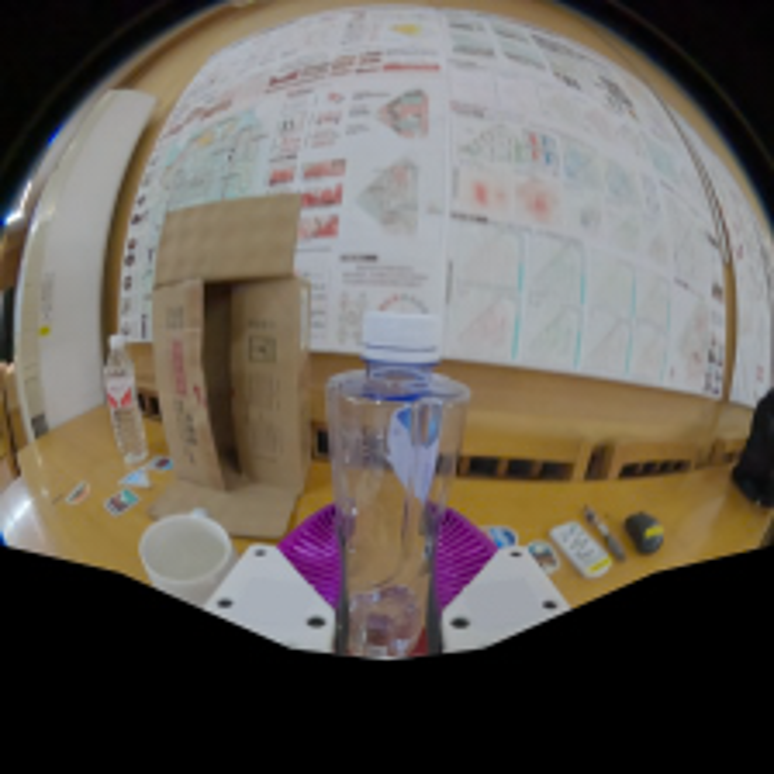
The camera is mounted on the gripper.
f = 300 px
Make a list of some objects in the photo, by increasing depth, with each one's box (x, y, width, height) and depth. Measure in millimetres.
white mug: [138, 508, 97, 97], 185 mm
small picture card: [529, 539, 31, 35], 299 mm
small picture card: [484, 525, 34, 24], 341 mm
cardboard box: [149, 194, 162, 345], 375 mm

